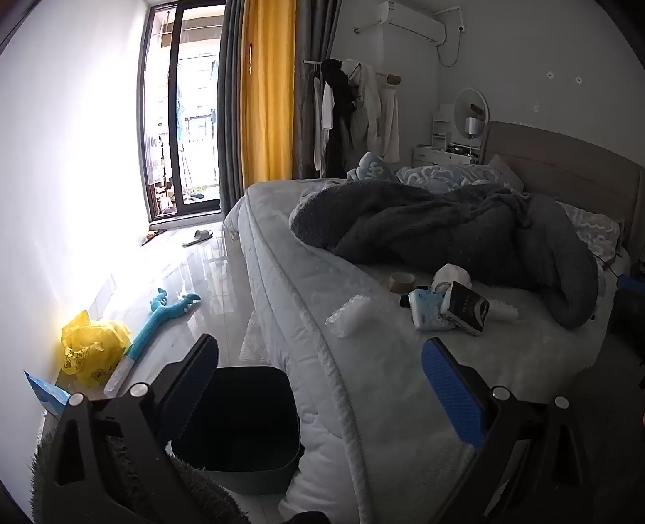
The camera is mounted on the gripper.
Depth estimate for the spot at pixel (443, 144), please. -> I'd estimate 2.330 meters.
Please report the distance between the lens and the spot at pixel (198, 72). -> The camera is 1.618 meters from the spot at pixel (198, 72).
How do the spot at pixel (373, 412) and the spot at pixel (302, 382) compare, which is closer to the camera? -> Closer: the spot at pixel (373, 412)
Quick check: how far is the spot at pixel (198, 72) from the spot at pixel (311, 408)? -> ~2.560 meters
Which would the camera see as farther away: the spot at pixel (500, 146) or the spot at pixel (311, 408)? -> I think the spot at pixel (500, 146).
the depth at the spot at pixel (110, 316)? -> 0.926 meters from the camera.
